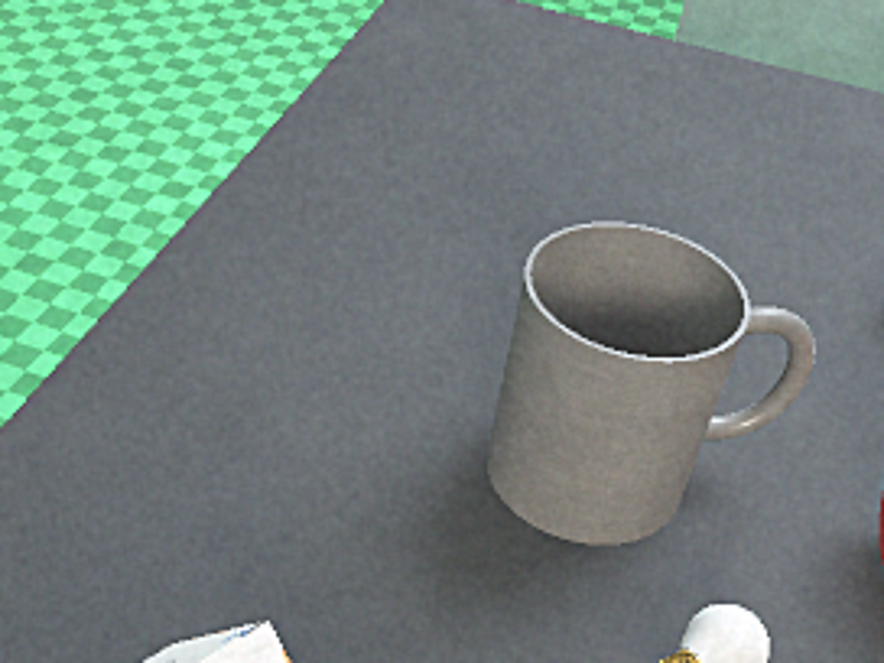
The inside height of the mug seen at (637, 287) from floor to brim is 3.6 inches.
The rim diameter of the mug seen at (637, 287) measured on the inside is 3.1 inches.
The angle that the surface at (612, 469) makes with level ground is 90 degrees.
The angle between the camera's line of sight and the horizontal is 39 degrees.
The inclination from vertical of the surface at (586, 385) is 0 degrees.
